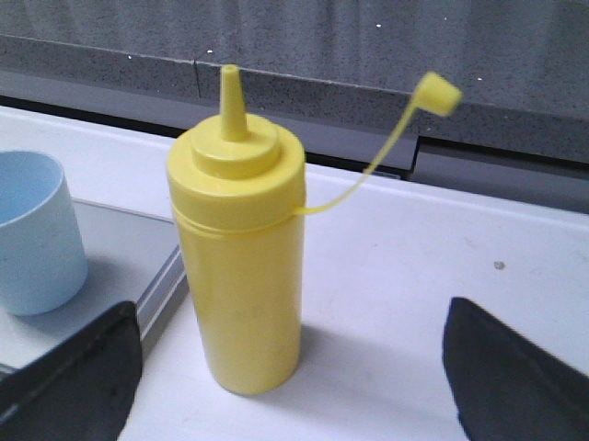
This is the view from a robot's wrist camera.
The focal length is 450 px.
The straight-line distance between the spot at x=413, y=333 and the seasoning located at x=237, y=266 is 0.18 m.
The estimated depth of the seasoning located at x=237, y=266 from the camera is 0.20 m.
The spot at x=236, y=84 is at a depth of 0.18 m.
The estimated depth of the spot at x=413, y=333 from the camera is 0.32 m.
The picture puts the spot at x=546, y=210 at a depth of 0.42 m.
